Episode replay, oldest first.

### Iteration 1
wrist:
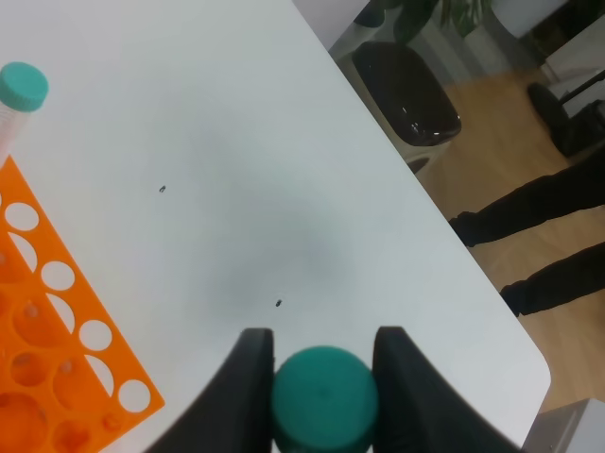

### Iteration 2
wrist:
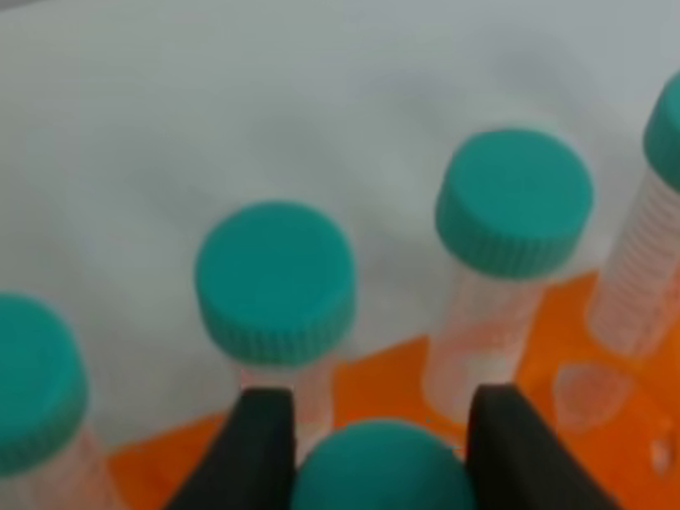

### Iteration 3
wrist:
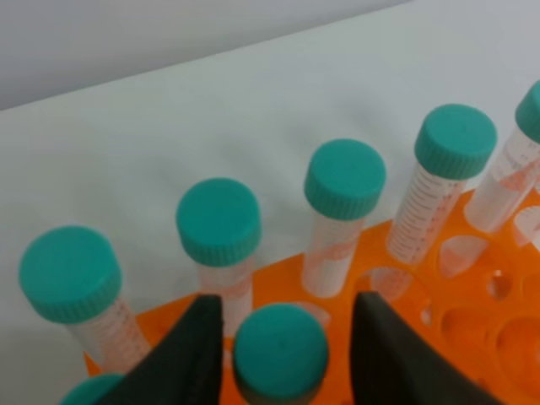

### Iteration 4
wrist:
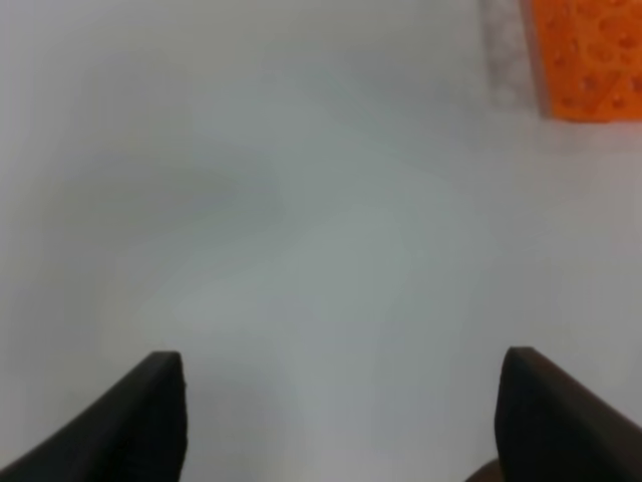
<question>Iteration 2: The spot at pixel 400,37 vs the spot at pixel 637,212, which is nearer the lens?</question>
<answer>The spot at pixel 637,212</answer>
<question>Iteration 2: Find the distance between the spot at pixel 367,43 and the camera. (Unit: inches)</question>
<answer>13.2 inches</answer>
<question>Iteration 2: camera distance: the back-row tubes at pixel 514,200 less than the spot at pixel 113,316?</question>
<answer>Yes</answer>
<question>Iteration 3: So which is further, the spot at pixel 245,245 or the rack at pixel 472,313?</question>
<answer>The rack at pixel 472,313</answer>
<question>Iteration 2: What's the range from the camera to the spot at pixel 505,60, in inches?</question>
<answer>13.1 inches</answer>
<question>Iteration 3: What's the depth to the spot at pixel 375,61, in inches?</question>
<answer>14.3 inches</answer>
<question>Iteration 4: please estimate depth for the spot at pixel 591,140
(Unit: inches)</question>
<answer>16.6 inches</answer>
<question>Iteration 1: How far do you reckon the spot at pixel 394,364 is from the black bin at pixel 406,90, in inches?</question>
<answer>51.9 inches</answer>
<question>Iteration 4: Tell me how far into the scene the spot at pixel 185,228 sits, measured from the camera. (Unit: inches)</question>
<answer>14.8 inches</answer>
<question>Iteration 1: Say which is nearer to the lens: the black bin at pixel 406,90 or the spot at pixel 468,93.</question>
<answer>The black bin at pixel 406,90</answer>
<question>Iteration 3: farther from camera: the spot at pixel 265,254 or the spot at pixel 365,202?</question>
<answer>The spot at pixel 265,254</answer>
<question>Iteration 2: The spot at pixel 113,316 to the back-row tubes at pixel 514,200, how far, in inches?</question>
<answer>6.4 inches</answer>
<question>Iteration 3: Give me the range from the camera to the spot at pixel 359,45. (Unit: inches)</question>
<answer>14.6 inches</answer>
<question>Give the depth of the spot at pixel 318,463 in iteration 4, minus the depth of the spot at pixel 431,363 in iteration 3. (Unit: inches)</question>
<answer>9.3 inches</answer>
